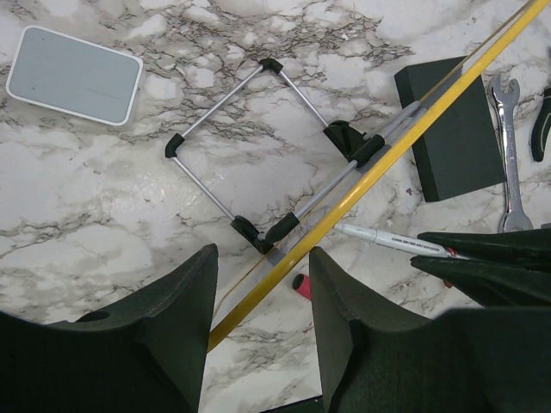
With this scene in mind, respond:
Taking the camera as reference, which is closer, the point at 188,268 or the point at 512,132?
the point at 188,268

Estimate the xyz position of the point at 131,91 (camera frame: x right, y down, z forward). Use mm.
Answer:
(-141, -114, 321)

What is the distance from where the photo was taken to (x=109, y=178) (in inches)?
12.90

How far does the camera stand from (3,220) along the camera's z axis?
30.6cm

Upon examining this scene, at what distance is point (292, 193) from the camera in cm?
36.9

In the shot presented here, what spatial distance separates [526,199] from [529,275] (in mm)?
326

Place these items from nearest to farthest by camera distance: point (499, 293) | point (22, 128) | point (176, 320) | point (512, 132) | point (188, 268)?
point (176, 320), point (188, 268), point (499, 293), point (22, 128), point (512, 132)

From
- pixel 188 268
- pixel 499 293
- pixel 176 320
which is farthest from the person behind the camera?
pixel 499 293

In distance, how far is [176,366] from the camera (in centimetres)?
8.8

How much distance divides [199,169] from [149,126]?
0.065 m

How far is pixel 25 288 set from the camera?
30.9cm

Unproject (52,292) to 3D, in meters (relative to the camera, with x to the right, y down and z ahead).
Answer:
(-0.212, 0.077, 0.314)

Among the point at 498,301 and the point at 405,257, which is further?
the point at 405,257

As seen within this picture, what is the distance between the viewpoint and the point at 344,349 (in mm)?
70

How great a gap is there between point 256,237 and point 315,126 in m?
0.141

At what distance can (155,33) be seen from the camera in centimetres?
34.2

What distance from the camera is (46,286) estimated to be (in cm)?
31.2

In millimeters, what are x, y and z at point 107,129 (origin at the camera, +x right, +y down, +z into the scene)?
(-168, -80, 328)

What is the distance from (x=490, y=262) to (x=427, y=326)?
0.654 feet

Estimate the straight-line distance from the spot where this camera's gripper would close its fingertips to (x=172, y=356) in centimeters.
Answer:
6.9

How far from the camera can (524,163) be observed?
442mm

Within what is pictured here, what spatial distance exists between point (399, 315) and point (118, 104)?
0.327 meters

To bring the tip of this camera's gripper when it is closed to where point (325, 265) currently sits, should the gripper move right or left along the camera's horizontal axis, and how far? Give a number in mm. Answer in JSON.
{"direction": "right", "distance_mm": 23}

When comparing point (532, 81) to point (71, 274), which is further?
point (532, 81)

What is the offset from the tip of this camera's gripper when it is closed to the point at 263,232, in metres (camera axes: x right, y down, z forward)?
(-0.009, 0.004, 0.210)

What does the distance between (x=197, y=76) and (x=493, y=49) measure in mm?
273

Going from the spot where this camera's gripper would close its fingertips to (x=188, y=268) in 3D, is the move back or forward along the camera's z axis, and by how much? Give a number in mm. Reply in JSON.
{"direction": "back", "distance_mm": 35}
